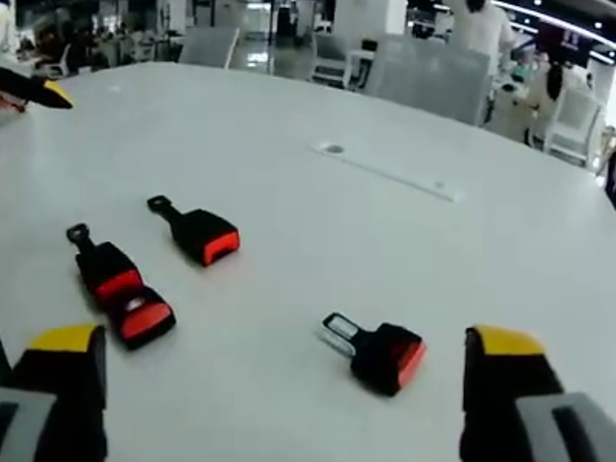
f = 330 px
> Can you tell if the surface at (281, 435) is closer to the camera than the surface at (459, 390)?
yes
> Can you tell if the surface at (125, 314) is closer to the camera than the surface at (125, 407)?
no
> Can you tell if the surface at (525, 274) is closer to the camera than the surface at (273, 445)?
no
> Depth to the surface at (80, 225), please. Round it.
0.33 m
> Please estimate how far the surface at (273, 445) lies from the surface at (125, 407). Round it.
0.11 m
